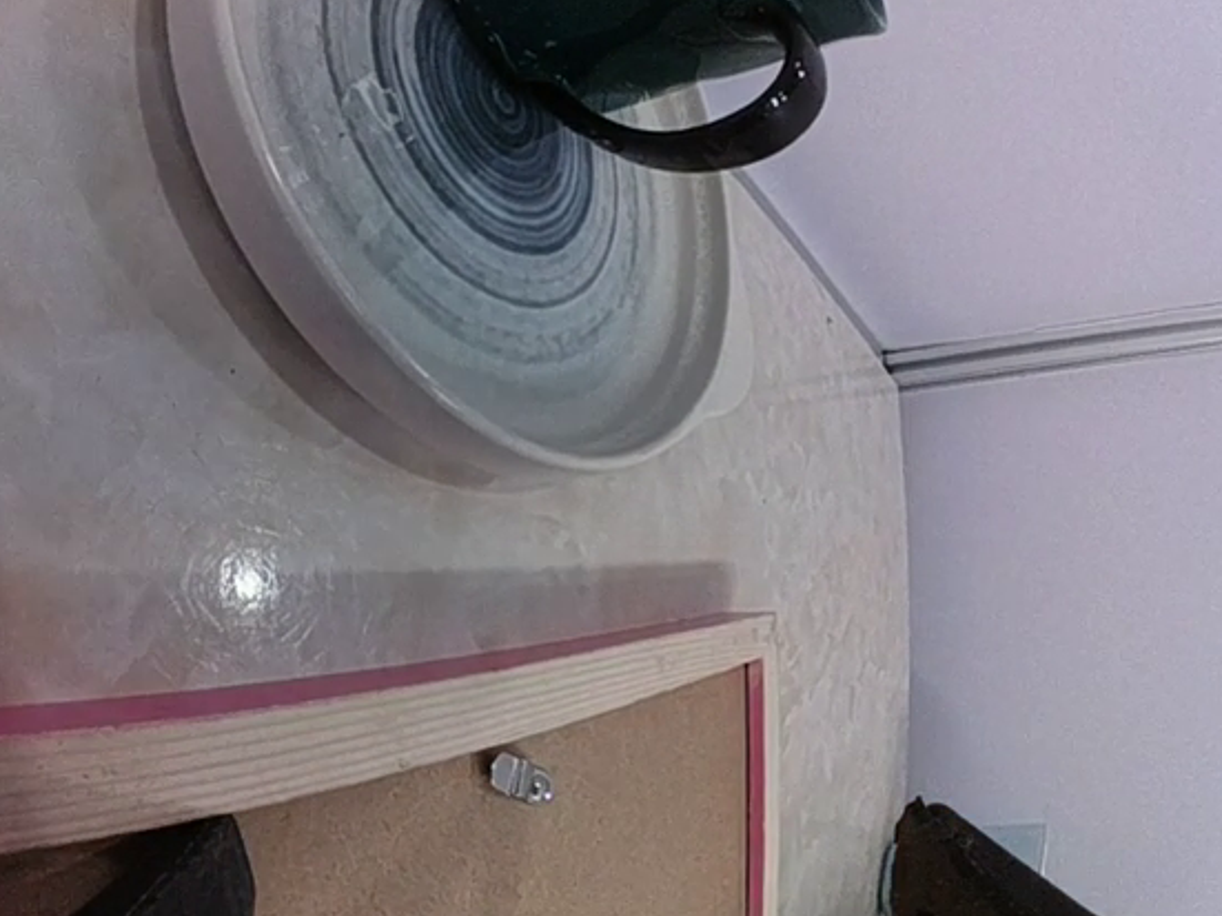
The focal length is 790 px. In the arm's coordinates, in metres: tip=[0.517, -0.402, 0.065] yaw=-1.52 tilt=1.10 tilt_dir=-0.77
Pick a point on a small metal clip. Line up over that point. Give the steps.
Small metal clip: at (522, 779)
Going straight down, the gripper lands at: (351, 818)
Offset right in the image ≈ 0.044 m
Offset up in the image ≈ 0.001 m
Image right, in the arm's axes = (cos(yaw), sin(yaw)) = (cos(-1.52), sin(-1.52)) = (0.051, -0.999)
Image up, in the arm's axes = (-sin(yaw), cos(yaw)) = (0.999, 0.051)
Move = offset right × image right + offset up × image up = 0.044 × (0.051, -0.999) + 0.001 × (0.999, 0.051) = (0.003, -0.044) m
Goal = tip + move = (0.517, -0.402) + (0.003, -0.044) = (0.520, -0.446) m
Length of the move = √(0.003² + (-0.044)²) = 0.044 m
Lined up before moving (within 0.02 m)? 0.044 ≥ 0.02, so no
